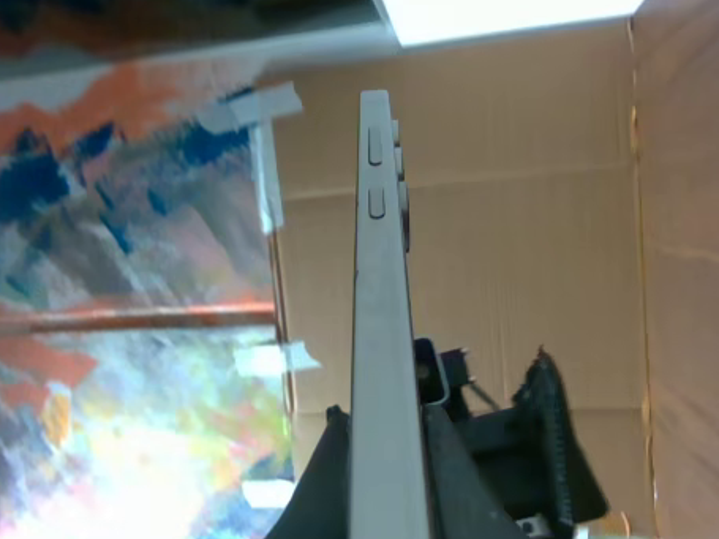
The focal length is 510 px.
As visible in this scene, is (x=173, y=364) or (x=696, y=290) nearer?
(x=696, y=290)

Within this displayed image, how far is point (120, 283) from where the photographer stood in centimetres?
98.6

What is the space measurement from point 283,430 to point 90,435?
16.06 inches

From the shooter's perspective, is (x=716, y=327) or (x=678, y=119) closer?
(x=716, y=327)

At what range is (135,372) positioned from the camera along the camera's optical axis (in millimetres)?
998

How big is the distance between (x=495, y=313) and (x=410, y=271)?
154 mm

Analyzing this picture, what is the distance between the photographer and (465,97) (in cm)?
80.4

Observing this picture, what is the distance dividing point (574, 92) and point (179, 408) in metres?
0.883

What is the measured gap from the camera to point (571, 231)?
78.3 cm

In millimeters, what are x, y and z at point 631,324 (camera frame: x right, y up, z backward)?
(418, -85, -774)

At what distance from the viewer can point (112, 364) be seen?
1007 millimetres

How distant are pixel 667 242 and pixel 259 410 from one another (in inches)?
28.23

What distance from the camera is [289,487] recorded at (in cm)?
94.9

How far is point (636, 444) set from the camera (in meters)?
0.790

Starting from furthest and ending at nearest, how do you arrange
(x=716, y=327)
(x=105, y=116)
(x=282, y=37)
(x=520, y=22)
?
(x=105, y=116) → (x=282, y=37) → (x=520, y=22) → (x=716, y=327)

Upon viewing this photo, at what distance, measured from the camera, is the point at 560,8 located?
717mm

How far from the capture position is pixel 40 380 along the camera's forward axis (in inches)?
41.08

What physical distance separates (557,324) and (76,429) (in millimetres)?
937

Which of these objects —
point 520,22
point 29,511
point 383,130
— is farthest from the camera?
point 29,511

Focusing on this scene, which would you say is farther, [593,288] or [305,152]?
[305,152]

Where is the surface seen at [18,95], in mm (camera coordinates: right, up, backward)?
(-661, 337, -998)

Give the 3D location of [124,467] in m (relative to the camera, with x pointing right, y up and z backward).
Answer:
(-0.464, -0.389, -1.024)

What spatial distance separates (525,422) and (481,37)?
706mm
